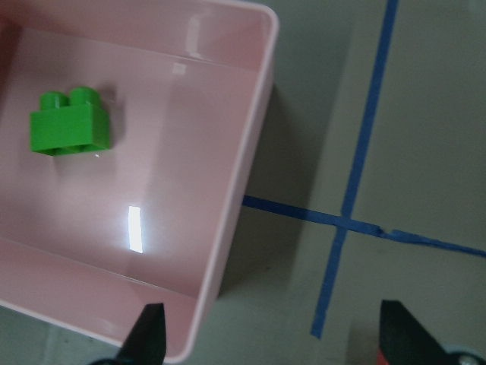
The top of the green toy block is 3.7 centimeters above the table.
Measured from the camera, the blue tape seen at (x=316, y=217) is 31.8 centimeters away.
